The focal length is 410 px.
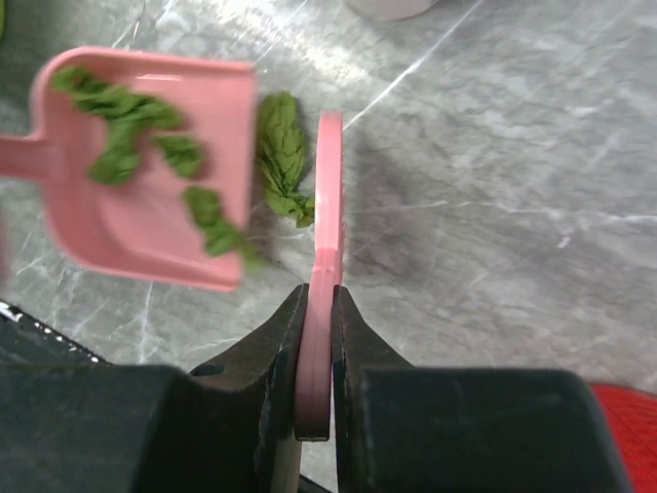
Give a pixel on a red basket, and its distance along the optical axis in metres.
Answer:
[626, 431], 0.235 metres

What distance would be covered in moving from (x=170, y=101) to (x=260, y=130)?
61 mm

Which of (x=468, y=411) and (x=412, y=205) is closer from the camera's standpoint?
(x=468, y=411)

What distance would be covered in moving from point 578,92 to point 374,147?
13.2cm

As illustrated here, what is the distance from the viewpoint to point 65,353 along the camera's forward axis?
36.8 centimetres

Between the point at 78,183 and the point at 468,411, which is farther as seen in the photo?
the point at 78,183

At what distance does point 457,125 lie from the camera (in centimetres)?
26.7

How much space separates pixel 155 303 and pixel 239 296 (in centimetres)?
7.7

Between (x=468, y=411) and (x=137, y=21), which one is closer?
(x=468, y=411)

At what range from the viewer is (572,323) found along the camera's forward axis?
28.2cm

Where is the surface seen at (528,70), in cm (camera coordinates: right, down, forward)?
(12.1, -11.0, 25.2)

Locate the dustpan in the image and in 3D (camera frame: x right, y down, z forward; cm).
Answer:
[144, 164], at (-13.2, -5.5, 27.7)

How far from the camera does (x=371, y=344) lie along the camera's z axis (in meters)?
0.088

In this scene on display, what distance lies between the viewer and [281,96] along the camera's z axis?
0.276 m

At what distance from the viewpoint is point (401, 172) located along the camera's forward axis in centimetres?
28.0

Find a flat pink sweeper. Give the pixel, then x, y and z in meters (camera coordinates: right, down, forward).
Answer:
[329,195], at (-0.003, -0.019, 0.156)

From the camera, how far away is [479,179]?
10.70 inches

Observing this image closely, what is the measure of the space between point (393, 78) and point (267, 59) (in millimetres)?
88

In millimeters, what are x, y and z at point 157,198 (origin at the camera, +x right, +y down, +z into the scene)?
(-126, -32, 283)

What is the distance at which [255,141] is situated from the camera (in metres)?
0.278
